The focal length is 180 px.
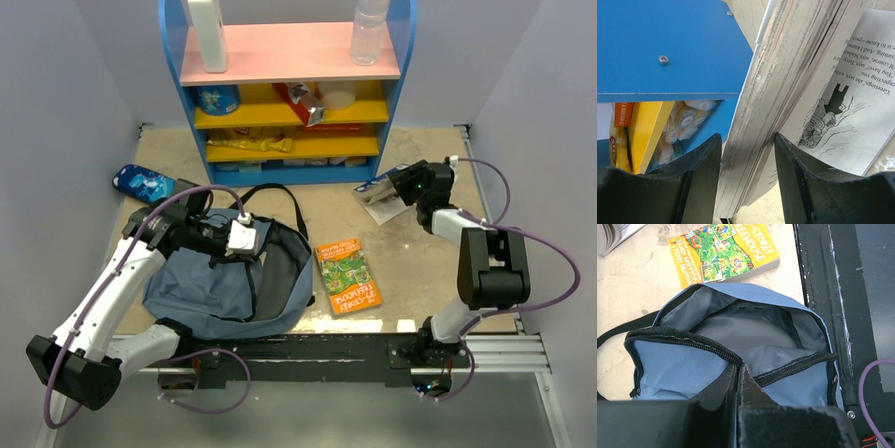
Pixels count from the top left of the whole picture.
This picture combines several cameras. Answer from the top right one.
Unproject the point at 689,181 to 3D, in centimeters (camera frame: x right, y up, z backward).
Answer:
(-2.2, -2.5, -6.8)

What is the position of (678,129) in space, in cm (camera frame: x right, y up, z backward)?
(-14.9, -2.9, -38.1)

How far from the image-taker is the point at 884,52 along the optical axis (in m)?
0.151

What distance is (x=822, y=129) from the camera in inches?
7.84

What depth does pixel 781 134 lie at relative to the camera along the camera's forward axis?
0.143m

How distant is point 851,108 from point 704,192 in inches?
6.06

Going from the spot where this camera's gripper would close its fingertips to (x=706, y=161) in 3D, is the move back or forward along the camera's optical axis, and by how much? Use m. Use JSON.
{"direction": "back", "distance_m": 0.057}

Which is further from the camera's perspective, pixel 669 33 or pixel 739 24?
pixel 739 24

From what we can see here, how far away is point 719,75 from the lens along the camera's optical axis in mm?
206

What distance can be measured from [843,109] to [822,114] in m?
0.023

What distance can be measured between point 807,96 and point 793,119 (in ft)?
0.070

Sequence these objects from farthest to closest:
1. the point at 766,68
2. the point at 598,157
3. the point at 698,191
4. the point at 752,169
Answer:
the point at 598,157, the point at 752,169, the point at 766,68, the point at 698,191

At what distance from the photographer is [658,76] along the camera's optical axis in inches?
6.40

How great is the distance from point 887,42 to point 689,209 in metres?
0.185

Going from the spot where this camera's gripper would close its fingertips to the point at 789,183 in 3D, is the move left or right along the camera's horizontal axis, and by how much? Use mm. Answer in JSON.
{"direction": "right", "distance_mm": 21}

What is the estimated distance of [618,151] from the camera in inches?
13.29

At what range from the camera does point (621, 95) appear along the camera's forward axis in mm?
139

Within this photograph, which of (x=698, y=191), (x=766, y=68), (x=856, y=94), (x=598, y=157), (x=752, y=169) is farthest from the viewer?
(x=598, y=157)

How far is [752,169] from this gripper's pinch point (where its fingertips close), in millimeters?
27

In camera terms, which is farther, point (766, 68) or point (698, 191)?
point (766, 68)

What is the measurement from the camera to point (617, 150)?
0.340m

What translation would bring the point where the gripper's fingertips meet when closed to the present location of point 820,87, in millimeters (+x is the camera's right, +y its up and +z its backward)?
(60, 40, -1)

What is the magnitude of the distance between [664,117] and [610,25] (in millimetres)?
96

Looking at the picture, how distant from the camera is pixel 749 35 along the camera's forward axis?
0.904ft

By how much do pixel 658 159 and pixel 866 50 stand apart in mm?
513

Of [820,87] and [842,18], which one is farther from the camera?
[820,87]

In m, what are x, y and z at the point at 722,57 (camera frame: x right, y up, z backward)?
(-0.034, 0.070, -0.225)
